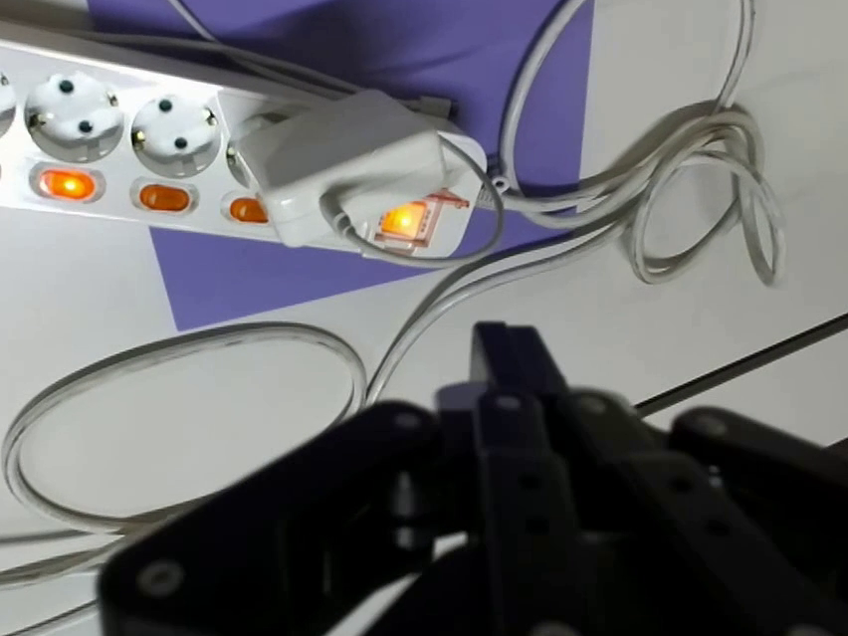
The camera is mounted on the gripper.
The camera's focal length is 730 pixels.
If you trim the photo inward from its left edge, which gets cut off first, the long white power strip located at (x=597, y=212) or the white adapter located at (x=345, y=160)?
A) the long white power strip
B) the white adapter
B)
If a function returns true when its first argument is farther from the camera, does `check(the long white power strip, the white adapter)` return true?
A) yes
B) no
A)
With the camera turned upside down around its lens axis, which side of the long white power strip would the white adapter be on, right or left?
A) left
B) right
B)
